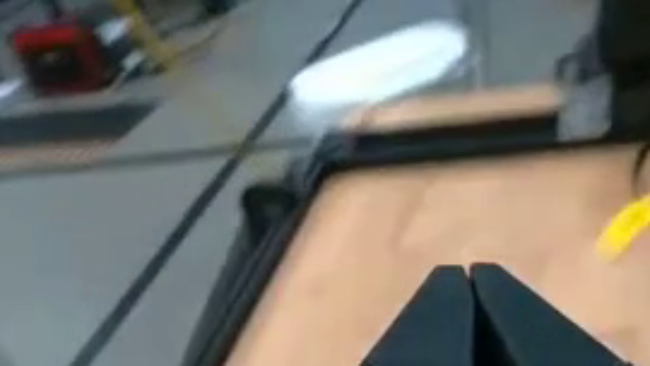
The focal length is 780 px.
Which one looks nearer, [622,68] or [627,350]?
[627,350]

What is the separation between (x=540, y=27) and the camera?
340.1 cm

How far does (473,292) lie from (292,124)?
333.9cm

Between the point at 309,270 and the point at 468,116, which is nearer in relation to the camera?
the point at 309,270

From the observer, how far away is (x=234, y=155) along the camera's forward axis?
3285 millimetres

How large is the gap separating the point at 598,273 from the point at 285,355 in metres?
0.280

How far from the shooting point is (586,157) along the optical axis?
81.4 cm

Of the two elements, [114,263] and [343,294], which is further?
[114,263]

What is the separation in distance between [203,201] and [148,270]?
0.415 metres

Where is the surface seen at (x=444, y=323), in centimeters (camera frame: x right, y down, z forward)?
(1.3, 1.5, 8.2)

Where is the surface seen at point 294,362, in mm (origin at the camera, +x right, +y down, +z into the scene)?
(-24, 153, 674)

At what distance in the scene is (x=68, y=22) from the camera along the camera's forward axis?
170.95 inches

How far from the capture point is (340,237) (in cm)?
82.5

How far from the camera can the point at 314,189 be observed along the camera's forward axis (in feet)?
2.986

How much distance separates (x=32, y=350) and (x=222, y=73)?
2.078m

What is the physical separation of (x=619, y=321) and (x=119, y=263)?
2.410 metres

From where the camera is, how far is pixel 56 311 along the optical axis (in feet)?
8.692

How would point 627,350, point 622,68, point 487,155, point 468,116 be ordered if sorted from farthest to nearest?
1. point 468,116
2. point 487,155
3. point 622,68
4. point 627,350

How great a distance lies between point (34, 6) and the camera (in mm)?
5230

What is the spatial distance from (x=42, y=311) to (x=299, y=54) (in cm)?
197.4

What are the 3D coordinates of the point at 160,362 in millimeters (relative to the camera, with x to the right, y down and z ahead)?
(-454, 502, 2253)

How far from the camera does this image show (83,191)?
3412mm

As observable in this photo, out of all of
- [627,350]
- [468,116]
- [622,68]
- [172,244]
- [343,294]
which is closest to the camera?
[627,350]
